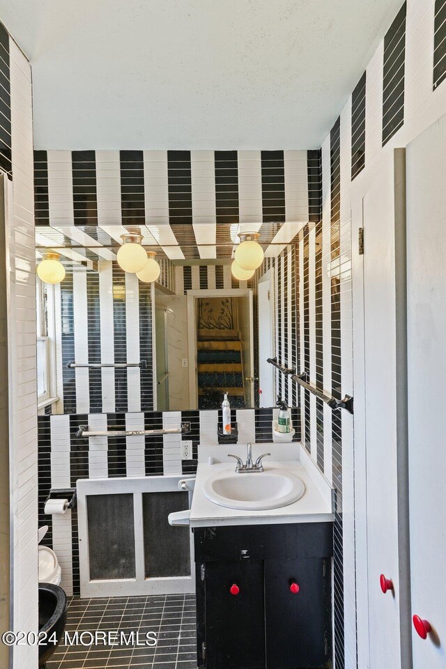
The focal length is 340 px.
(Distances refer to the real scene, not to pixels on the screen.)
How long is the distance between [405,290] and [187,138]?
122cm

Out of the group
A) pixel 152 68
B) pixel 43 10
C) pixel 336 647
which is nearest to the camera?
pixel 43 10

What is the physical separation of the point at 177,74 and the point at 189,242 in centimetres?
83

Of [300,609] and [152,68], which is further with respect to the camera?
[300,609]

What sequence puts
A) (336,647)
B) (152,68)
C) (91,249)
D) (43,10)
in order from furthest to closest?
(91,249), (336,647), (152,68), (43,10)

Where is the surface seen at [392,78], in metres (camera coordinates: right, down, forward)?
(0.47, -0.71, 0.94)

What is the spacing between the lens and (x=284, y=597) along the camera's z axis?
144 cm

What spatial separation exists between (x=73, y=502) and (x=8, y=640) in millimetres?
1198

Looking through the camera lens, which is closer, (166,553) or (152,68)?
(152,68)

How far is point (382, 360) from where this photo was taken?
91 cm

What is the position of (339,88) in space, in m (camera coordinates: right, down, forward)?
(0.42, -0.88, 1.23)

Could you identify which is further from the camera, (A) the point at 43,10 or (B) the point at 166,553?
(B) the point at 166,553

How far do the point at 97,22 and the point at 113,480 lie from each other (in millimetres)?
1962

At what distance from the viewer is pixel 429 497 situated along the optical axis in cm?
72

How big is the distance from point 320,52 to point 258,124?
16.4 inches

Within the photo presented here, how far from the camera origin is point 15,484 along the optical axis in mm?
837

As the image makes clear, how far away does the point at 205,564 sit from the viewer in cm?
144

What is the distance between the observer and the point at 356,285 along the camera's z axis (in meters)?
1.14

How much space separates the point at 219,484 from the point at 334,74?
1747mm

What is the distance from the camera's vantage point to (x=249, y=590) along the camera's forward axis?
1442 mm

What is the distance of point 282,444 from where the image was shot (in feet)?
6.39

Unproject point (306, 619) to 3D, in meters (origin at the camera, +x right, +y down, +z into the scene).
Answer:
(0.35, 1.20, 1.45)

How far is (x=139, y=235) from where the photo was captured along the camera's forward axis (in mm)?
1767
